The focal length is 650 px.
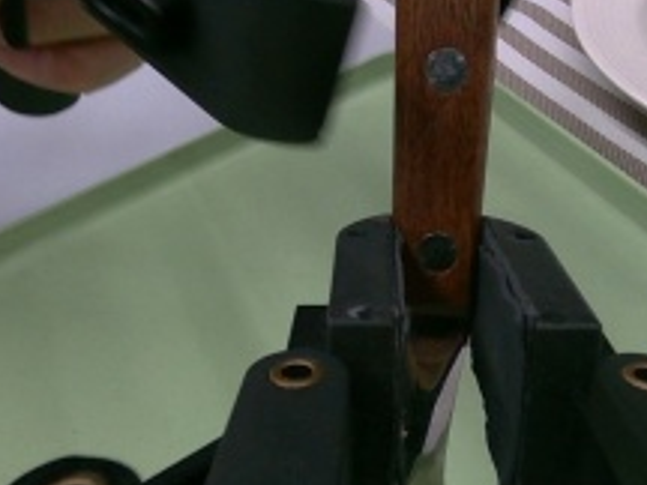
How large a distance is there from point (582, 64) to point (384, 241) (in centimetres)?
26.1

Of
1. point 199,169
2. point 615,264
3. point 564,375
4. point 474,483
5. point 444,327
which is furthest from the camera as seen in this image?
point 199,169

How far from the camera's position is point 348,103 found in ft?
1.043

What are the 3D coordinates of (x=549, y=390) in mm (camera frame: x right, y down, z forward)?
(25, 16, 70)

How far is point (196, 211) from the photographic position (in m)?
0.292

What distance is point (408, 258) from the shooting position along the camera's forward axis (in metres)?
0.086

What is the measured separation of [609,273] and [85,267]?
0.209 m

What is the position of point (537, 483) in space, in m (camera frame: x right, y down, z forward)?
(0.025, 0.028, 0.075)

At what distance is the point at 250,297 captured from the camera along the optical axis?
0.826ft

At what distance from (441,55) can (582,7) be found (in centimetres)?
23.3

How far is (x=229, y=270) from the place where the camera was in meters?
0.264

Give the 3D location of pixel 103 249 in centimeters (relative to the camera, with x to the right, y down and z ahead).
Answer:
(-9.4, 0.3, 28.8)

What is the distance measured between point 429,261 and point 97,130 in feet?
1.013

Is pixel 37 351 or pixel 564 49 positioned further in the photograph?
pixel 564 49

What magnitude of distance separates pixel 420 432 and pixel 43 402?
189mm

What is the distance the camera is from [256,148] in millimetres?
311

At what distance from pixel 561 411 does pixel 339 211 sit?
20.4cm

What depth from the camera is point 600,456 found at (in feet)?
0.221

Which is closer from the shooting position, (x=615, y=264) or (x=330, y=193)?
(x=615, y=264)

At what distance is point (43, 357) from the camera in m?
0.256

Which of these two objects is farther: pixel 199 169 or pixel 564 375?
pixel 199 169

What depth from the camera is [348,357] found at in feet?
0.228

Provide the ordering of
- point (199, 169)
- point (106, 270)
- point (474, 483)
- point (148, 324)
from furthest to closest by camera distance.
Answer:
point (199, 169)
point (106, 270)
point (148, 324)
point (474, 483)
